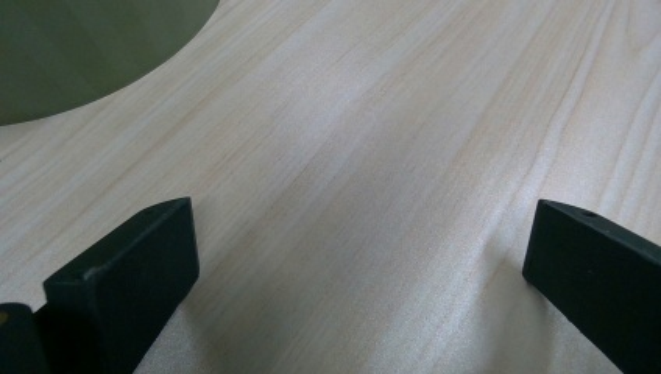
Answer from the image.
Tell me the distance between the camera and the spot at <67, 38>. Use centimetres. 10.5 centimeters
Which one is more in the foreground, the spot at <574, 236> or the spot at <339, 279>? The spot at <574, 236>
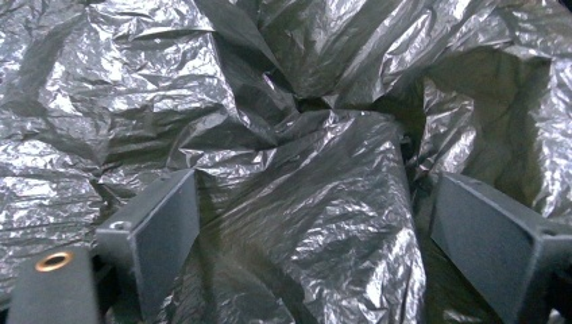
Tell me the distance between the camera and the spot at <120, 246>. Use centimetres. 6.2 centimeters
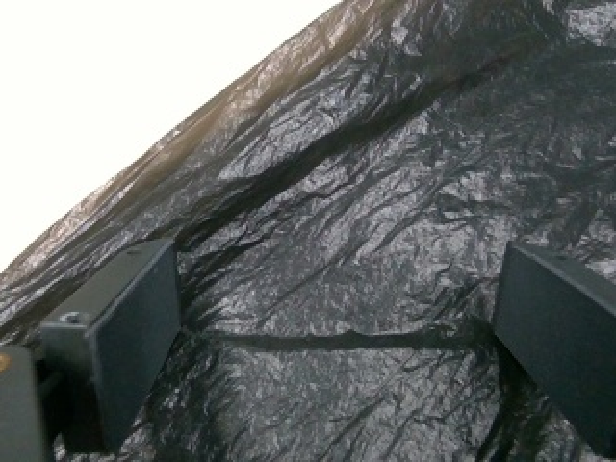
Tell me the distance between the camera and the spot at <214, 389>. Use centimetres. 9.5 centimeters
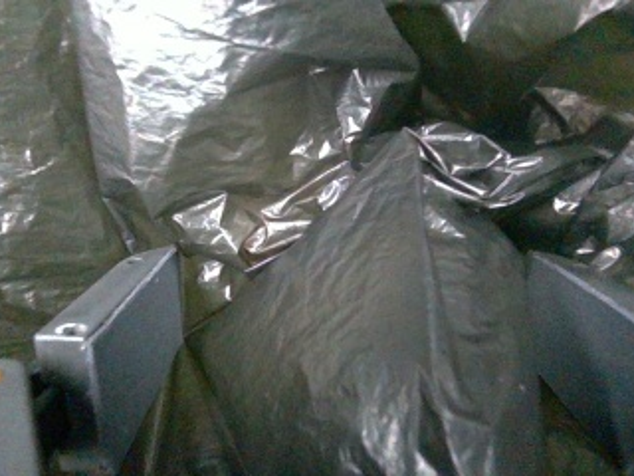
Tell me the distance between the camera and the spot at <80, 399>. Use centimetres. 6.4 centimeters
